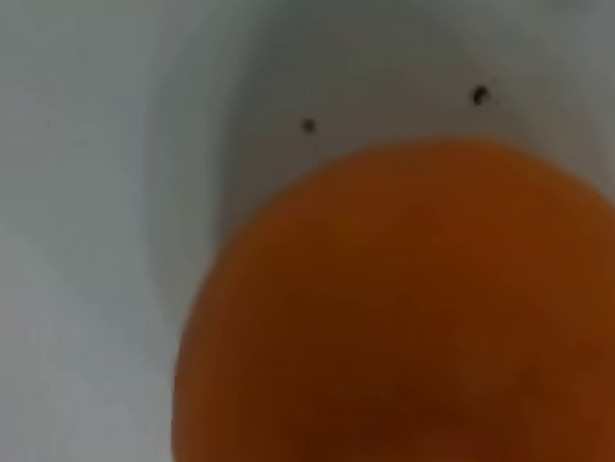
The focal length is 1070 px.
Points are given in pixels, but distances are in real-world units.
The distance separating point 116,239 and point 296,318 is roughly 6.7 cm.
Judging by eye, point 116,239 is 19.2 cm from the camera.
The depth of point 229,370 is 13.9 cm.
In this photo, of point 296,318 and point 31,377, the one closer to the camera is point 296,318.
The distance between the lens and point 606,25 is 17.1 cm.
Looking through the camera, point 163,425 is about 20.2 cm away.
